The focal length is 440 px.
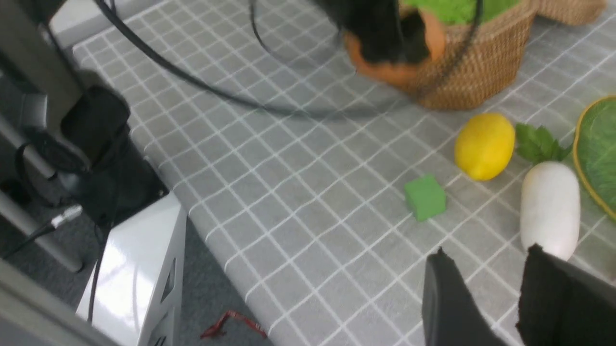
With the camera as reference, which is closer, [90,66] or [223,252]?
[223,252]

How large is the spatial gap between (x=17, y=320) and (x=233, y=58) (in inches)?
24.50

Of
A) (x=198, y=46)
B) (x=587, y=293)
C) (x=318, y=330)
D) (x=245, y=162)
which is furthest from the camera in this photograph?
(x=198, y=46)

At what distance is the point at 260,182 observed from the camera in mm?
577

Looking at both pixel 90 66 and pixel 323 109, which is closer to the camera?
pixel 323 109

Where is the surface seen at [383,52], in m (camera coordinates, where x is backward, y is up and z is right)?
(-0.338, 0.099, 0.051)

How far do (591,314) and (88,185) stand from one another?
0.54 m

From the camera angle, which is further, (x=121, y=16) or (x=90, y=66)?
(x=121, y=16)

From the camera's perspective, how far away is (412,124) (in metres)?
0.60

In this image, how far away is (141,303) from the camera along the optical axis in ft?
1.84

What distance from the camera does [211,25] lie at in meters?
0.82

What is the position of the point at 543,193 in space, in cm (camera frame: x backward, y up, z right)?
(-45.6, -1.4, 23.5)

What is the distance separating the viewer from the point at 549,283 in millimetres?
105

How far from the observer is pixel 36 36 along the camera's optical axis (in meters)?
0.43

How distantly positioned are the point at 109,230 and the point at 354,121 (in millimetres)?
360

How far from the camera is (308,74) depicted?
69.7 cm

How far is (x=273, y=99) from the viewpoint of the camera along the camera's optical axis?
67.1 centimetres

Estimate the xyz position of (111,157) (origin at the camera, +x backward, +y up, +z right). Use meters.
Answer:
(-0.512, 0.027, -0.240)

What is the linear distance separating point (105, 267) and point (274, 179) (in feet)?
0.80

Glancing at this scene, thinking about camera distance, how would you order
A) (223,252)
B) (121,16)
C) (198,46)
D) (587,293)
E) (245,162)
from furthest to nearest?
(121,16), (198,46), (245,162), (223,252), (587,293)

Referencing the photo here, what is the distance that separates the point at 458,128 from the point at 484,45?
117mm

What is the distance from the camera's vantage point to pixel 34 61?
42.7cm

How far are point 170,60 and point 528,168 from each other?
1.964 ft
